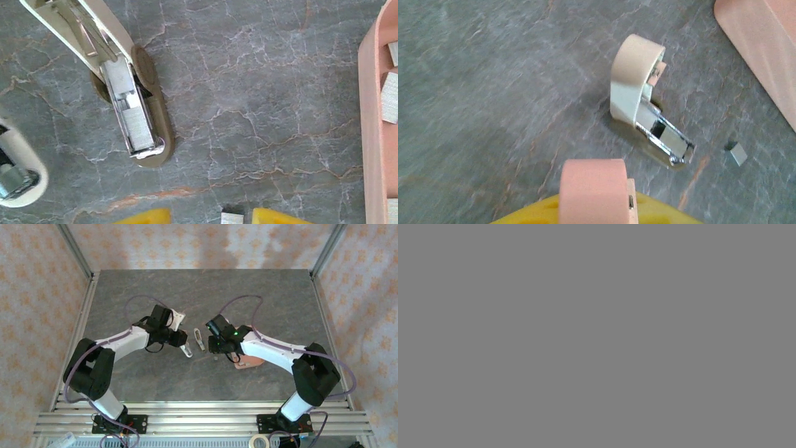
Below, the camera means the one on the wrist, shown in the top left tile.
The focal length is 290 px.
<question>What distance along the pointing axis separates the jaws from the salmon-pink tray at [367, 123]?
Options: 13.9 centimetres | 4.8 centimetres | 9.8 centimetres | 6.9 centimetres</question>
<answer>4.8 centimetres</answer>
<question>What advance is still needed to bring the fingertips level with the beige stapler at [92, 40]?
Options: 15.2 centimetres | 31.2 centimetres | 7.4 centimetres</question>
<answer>7.4 centimetres</answer>
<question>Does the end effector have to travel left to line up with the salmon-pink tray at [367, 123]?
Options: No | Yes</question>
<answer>No</answer>
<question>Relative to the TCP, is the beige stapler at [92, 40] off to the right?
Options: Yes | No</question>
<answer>No</answer>
